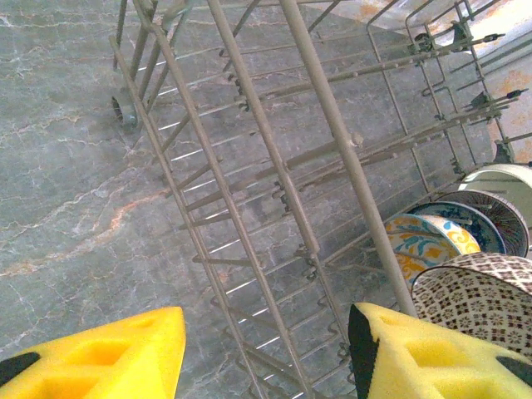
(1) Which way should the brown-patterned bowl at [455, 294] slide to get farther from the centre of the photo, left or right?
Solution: right
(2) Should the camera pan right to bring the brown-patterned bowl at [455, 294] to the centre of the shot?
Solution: yes
